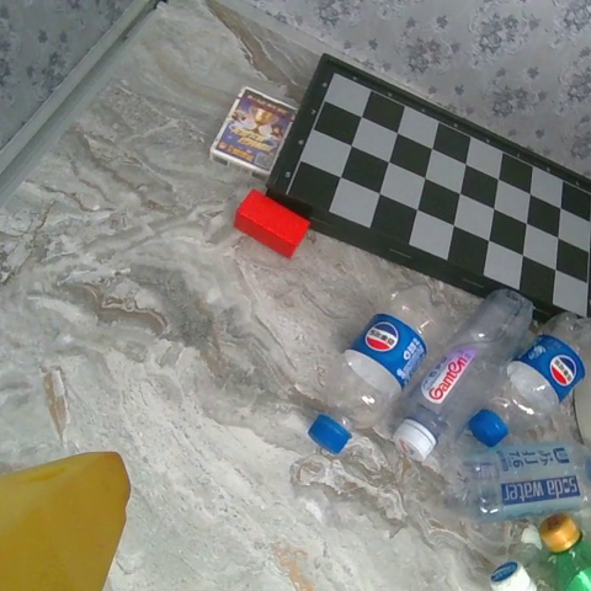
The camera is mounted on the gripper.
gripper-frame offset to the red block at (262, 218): left by 9.1 cm / down by 4.9 cm / forward by 34.1 cm
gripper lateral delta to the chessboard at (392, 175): right by 2.5 cm
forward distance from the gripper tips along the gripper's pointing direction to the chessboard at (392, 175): 40.7 cm
